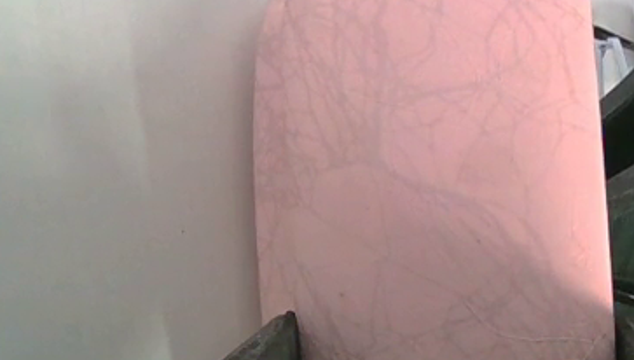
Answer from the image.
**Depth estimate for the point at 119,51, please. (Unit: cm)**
15.6 centimetres, roughly.

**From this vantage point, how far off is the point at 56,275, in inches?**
Depth: 5.5 inches.

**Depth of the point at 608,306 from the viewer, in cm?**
12.8 centimetres or so.

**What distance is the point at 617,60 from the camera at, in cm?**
Depth: 46.7 centimetres.

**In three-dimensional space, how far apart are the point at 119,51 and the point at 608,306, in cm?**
~10.4 centimetres

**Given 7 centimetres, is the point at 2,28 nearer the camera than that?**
no

